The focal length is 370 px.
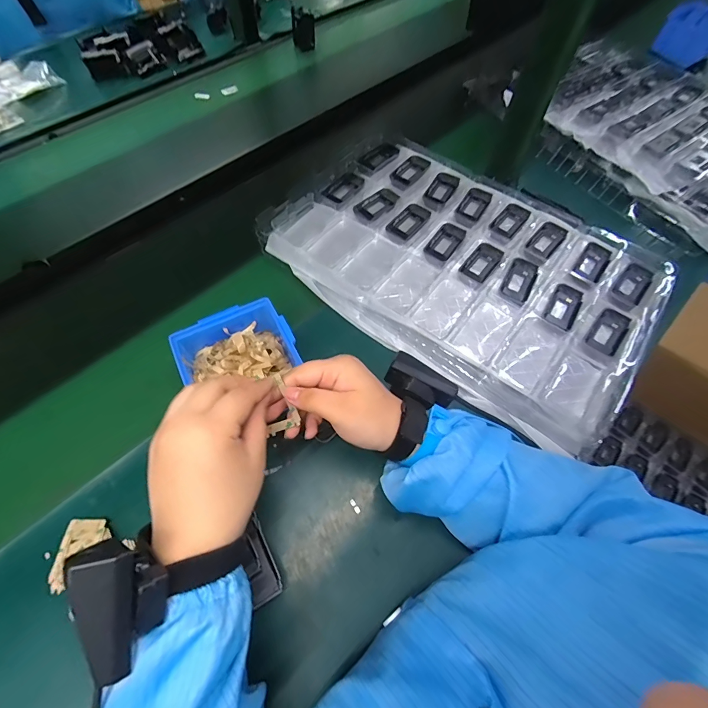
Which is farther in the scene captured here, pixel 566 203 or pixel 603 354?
pixel 566 203

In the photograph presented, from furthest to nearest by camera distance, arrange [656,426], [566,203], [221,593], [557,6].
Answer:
1. [656,426]
2. [566,203]
3. [557,6]
4. [221,593]

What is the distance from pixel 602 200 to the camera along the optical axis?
619 millimetres

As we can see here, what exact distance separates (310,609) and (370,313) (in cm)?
33.3

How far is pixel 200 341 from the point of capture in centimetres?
43.8

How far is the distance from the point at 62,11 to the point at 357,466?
1310 millimetres

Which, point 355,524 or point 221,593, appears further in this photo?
point 355,524

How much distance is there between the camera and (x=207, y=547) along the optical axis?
243mm

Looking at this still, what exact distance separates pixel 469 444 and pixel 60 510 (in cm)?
41.5

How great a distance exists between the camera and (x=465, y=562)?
12.63 inches

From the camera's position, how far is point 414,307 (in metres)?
0.476

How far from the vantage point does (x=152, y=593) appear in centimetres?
21.9

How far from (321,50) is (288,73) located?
286 millimetres

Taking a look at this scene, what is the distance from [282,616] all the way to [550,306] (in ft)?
1.504

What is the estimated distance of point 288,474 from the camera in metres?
0.413

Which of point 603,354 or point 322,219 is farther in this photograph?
point 322,219

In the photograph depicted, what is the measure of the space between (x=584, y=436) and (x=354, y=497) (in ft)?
0.861

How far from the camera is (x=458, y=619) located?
10.55 inches

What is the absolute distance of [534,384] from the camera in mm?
432

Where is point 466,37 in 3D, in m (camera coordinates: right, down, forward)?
(0.258, -0.726, 0.853)

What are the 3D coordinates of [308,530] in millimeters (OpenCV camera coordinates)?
(-48, 184, 387)

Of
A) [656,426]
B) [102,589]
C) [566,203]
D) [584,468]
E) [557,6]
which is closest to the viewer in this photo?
[102,589]

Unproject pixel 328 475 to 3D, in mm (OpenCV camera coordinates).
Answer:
(-29, 137, 417)
